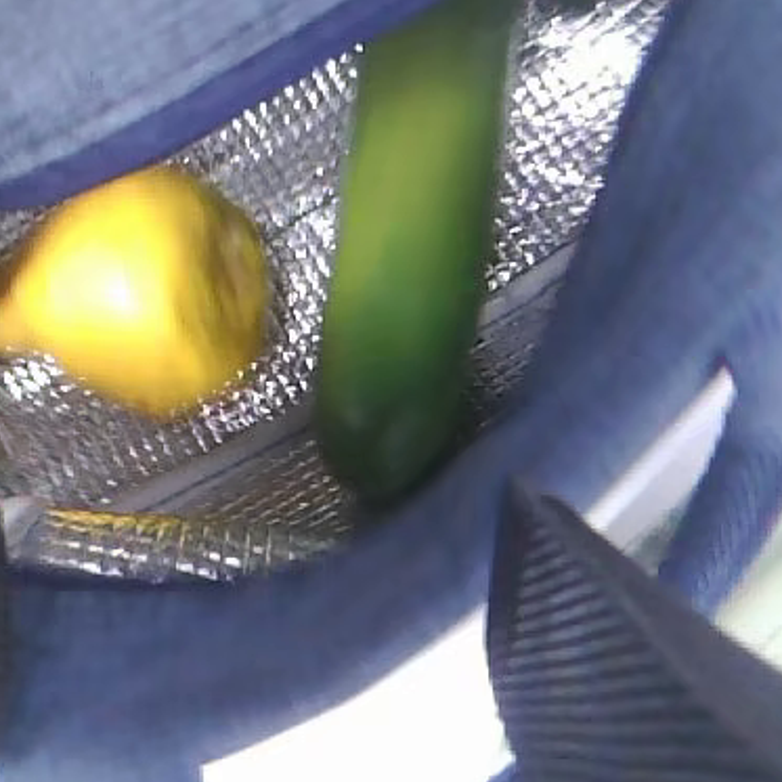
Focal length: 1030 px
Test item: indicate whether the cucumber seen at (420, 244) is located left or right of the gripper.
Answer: Right.
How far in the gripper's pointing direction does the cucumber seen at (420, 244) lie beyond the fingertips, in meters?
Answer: 0.114 m.
